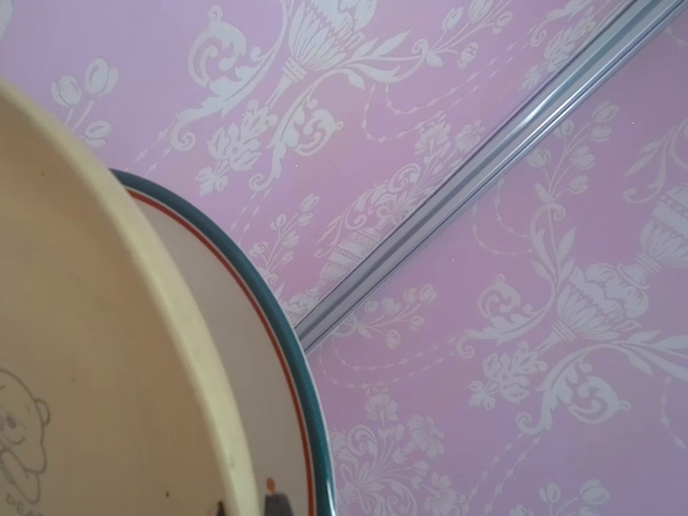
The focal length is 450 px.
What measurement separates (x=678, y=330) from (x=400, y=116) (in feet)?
1.124

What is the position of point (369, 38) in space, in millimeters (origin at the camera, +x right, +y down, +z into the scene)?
(17, -173, 398)

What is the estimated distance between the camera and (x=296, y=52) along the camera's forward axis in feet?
1.189

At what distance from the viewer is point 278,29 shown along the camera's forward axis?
1.108ft

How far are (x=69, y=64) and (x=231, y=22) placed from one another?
0.115m

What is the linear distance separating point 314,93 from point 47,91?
21.9 cm

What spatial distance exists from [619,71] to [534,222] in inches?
7.11

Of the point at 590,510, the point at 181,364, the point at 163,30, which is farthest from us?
the point at 590,510

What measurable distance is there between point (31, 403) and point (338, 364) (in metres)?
0.589

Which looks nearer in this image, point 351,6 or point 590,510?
point 351,6

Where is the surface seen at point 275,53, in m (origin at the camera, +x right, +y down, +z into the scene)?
(-0.056, -0.149, 0.350)

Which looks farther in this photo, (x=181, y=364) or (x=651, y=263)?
(x=651, y=263)

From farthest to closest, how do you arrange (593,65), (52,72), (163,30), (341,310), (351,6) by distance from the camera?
(341,310) > (593,65) > (351,6) > (163,30) > (52,72)

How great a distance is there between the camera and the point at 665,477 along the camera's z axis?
0.511m

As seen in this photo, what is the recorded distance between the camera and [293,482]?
4.52 inches

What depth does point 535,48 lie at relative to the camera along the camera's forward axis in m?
0.543

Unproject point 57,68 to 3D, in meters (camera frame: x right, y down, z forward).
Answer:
(-0.183, -0.113, 0.256)

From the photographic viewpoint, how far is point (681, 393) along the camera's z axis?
0.521m

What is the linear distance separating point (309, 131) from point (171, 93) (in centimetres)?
14.6

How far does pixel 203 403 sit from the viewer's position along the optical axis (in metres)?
0.068

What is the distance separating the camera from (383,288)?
680mm

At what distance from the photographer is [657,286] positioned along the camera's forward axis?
0.547 m

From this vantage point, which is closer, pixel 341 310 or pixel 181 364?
pixel 181 364
